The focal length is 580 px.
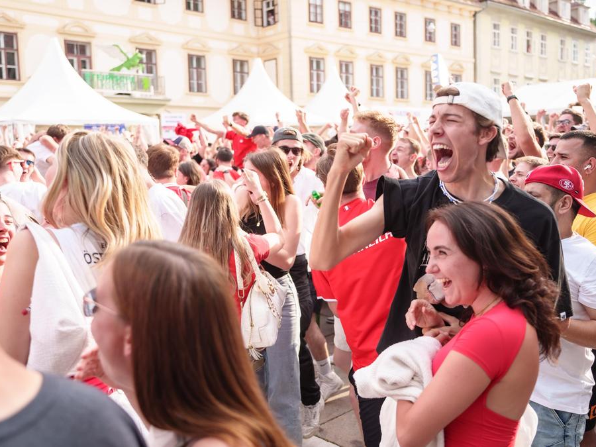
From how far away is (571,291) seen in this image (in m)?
2.50

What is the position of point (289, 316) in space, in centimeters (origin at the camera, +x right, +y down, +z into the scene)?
(-5, 59, 370)

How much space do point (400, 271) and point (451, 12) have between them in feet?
119

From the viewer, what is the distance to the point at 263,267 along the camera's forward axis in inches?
145

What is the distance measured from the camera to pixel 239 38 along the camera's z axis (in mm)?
29486

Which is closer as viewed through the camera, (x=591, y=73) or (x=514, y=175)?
(x=514, y=175)

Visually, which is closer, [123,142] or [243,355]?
[243,355]

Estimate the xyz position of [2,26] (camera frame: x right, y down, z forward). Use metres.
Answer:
(-11.40, -7.61, 22.63)

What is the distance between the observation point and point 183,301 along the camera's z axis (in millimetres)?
1194

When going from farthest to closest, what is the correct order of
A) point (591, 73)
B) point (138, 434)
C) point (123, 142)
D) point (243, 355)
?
point (591, 73)
point (123, 142)
point (243, 355)
point (138, 434)

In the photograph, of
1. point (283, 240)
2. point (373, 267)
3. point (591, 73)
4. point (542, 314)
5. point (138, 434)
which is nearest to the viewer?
point (138, 434)

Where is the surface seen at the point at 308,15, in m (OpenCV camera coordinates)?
(0.57, -10.66, 29.76)

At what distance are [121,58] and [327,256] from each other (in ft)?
84.2

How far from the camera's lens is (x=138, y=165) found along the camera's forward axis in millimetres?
2321

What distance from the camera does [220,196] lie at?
3.07 metres

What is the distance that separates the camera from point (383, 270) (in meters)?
3.04

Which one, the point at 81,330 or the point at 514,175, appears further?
the point at 514,175

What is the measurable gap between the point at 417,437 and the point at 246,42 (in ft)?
98.0

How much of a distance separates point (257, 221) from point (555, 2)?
156 ft

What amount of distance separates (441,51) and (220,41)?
14.4m

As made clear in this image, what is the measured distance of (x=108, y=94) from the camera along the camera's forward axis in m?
22.6

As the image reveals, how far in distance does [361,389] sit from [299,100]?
28778mm

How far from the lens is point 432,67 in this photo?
8.97 m
